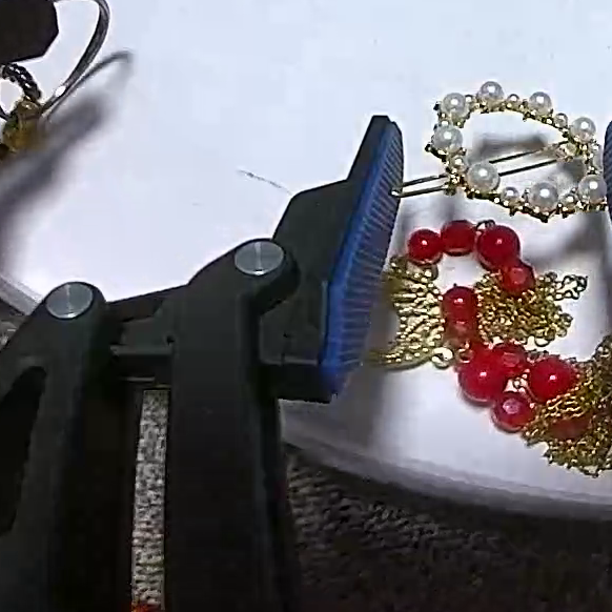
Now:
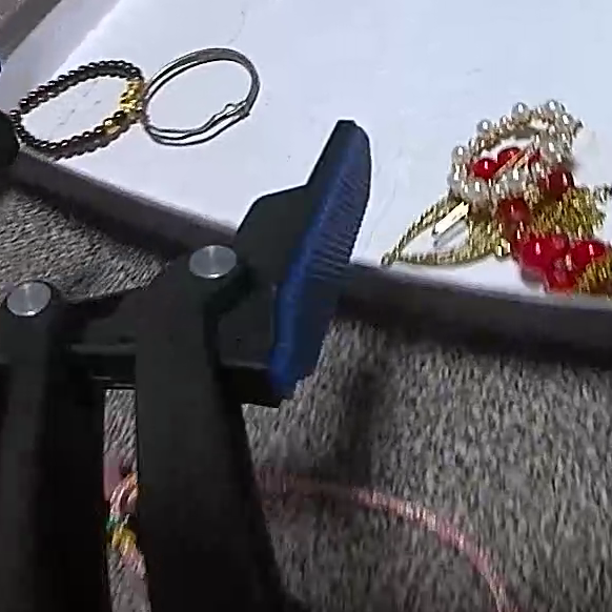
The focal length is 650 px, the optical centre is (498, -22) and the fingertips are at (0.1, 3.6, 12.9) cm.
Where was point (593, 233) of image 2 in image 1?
[555, 346]
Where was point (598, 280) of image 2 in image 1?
[562, 416]
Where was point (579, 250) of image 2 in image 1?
[541, 373]
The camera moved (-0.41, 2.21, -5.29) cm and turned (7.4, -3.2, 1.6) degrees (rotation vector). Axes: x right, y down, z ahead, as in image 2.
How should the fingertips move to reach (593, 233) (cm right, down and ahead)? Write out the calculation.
In image 1: (555, 346)
Lens distortion: too large to triangulate
Depth by eye: about 16.1 cm
Right of the camera: about 2.5 cm
Down from the camera: about 6.7 cm
From the fingertips = (right, down, depth) - fingertips = (2.5, 6.7, 16.1) - (0.1, 3.6, 12.9) = (2.4, 3.1, 3.2) cm
Between the fingers? no
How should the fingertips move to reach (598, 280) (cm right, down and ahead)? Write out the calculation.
In image 1: (562, 416)
Lens distortion: too large to triangulate
Depth by eye: about 14.5 cm
Right of the camera: about 2.5 cm
Down from the camera: about 7.4 cm
From the fingertips = (right, down, depth) - fingertips = (2.5, 7.4, 14.5) - (0.1, 3.6, 12.9) = (2.4, 3.8, 1.6) cm
Between the fingers? no
